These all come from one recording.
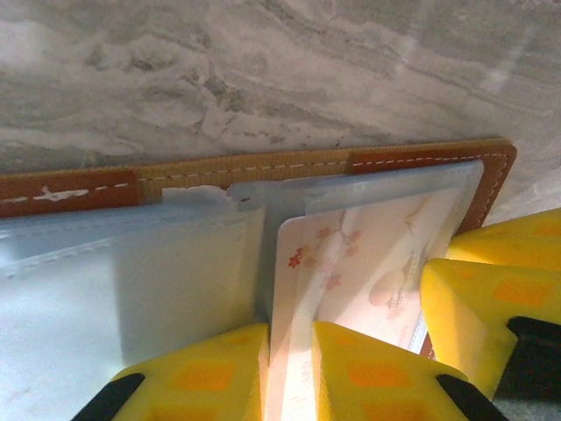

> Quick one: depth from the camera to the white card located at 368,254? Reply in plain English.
Approximately 3 inches.
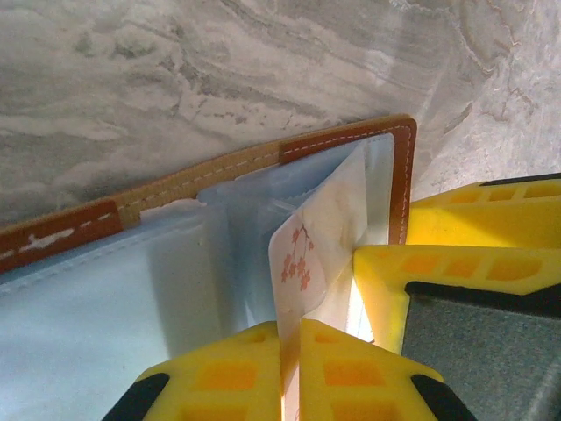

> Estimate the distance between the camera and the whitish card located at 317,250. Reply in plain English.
The whitish card located at 317,250 sits about 3 inches away.
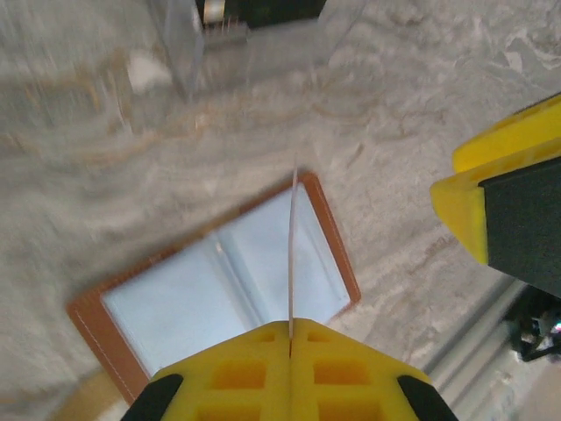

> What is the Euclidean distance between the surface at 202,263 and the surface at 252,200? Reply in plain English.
My estimate is 2 inches.
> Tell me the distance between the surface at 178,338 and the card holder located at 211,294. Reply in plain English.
Close to 1 inch.
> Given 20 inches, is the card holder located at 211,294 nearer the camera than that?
yes
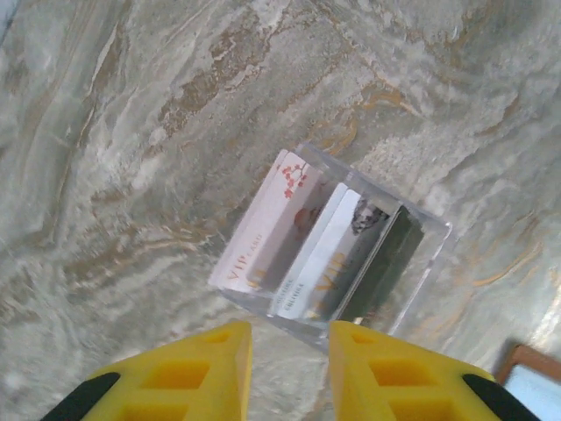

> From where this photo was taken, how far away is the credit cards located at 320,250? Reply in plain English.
The credit cards located at 320,250 sit about 8 inches away.
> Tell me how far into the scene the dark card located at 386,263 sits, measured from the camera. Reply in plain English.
It's about 8 inches away.
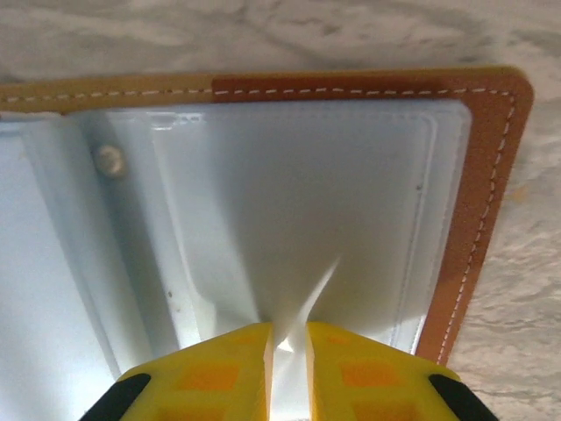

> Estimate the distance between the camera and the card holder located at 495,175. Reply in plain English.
Close to 3 inches.
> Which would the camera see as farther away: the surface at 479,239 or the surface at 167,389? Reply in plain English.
The surface at 479,239 sits farther back.
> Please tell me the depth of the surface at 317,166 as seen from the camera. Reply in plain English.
I'd estimate 3 inches.
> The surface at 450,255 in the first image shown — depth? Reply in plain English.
It's roughly 4 inches from the lens.
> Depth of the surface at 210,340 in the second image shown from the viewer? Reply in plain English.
The camera is 3 inches from the surface at 210,340 in the second image shown.
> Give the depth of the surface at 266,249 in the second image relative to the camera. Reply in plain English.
3 inches from the camera.
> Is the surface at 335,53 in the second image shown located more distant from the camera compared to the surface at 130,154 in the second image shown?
yes
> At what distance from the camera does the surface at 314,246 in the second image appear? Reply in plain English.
Its depth is about 3 inches.
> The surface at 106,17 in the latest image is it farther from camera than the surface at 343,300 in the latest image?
no
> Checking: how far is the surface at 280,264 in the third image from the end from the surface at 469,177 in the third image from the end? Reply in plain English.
Best guess: 5 inches.
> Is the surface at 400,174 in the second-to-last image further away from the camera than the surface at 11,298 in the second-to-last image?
no
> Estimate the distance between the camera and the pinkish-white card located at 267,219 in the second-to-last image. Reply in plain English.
8 inches from the camera.
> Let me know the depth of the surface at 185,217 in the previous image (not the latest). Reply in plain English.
The depth is 11 inches.
